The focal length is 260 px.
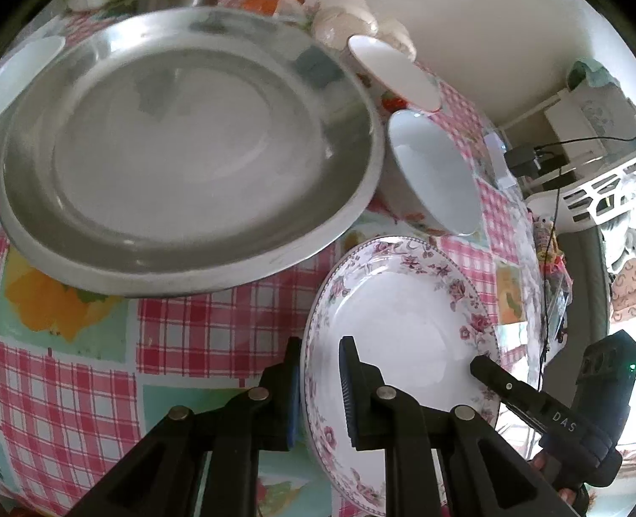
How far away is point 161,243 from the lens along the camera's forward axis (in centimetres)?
10.2

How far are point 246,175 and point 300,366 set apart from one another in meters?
0.112

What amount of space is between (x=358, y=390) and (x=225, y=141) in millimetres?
159

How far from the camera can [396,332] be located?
16.6 cm

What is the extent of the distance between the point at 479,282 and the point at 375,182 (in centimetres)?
21.8

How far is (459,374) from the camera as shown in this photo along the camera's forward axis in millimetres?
172

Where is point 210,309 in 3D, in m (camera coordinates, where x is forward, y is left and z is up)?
(0.134, 0.060, -0.028)

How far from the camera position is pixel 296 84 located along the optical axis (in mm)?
176

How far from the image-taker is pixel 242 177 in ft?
0.480

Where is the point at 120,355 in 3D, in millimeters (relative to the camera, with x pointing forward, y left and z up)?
(102, 107, -50)

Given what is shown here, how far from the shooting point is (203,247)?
0.110m

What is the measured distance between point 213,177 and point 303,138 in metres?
0.068

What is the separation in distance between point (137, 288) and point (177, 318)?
6.3 cm

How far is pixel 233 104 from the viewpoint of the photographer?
0.154 meters

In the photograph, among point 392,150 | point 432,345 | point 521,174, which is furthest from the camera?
point 521,174

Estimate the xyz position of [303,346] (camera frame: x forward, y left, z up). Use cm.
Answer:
(10.2, 0.6, -3.6)

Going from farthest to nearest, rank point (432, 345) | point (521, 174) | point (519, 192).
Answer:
point (519, 192)
point (521, 174)
point (432, 345)

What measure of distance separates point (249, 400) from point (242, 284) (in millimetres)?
39

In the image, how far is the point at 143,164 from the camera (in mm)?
117

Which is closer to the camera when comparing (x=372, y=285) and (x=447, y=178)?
(x=372, y=285)

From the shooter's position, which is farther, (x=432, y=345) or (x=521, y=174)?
(x=521, y=174)

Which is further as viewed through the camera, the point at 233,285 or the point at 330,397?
the point at 330,397

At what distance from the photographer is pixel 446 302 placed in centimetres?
18.9
